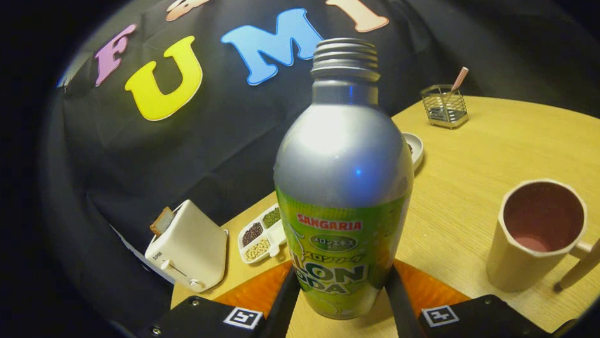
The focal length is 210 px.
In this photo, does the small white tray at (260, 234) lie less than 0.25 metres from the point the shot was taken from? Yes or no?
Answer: no
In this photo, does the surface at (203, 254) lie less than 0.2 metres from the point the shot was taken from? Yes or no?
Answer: no
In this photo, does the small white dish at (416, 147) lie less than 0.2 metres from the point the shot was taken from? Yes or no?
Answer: no
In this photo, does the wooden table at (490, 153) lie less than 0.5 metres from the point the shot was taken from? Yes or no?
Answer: yes
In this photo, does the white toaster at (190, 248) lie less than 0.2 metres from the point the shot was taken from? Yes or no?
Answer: no
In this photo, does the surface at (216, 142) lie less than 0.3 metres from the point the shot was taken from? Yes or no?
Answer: no
